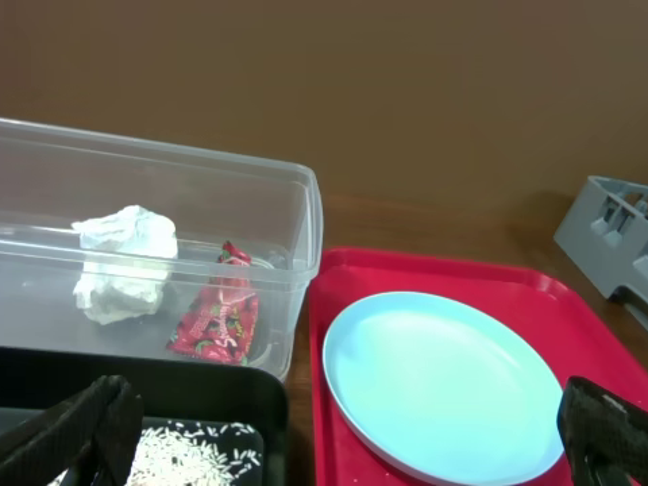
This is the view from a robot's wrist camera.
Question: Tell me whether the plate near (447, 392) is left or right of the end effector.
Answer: right

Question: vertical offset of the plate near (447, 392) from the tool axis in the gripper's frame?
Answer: down: 17.8 centimetres

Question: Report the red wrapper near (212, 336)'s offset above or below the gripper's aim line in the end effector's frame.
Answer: down: 12.9 centimetres

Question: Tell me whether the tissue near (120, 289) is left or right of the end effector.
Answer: left

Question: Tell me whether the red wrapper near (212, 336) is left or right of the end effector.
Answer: left

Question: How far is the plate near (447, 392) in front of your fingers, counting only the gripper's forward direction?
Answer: 18.1 centimetres

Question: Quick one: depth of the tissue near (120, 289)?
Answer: 31.9 centimetres

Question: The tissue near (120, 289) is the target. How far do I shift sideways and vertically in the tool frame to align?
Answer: left: 16.8 centimetres, down: 9.8 centimetres

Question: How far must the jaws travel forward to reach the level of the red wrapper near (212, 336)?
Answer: 18.6 centimetres

